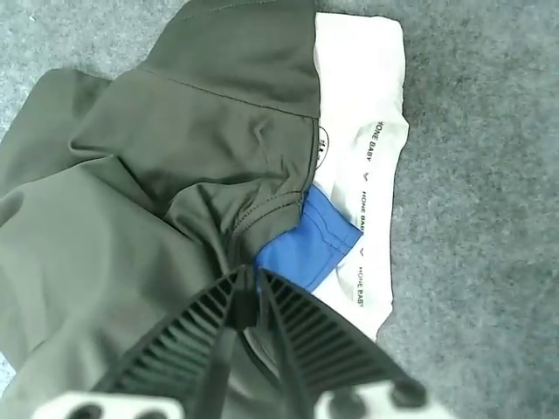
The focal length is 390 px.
- closer: the spot at pixel (61, 354) or the spot at pixel (487, 18): the spot at pixel (61, 354)
- the spot at pixel (61, 354) to the spot at pixel (487, 18) straight line: 30.8 centimeters
- distance the spot at pixel (250, 305) to the spot at pixel (293, 66): 16.7 centimeters
- the spot at pixel (350, 180) depth from viewpoint: 25.4 centimeters
- the spot at pixel (293, 66) depth (from camera): 24.1 centimeters
- the spot at pixel (380, 281) z distance from camera: 25.7 centimeters
- the spot at pixel (36, 236) depth (from camera): 23.8 centimeters
- the spot at pixel (250, 305) camera range: 12.4 centimeters
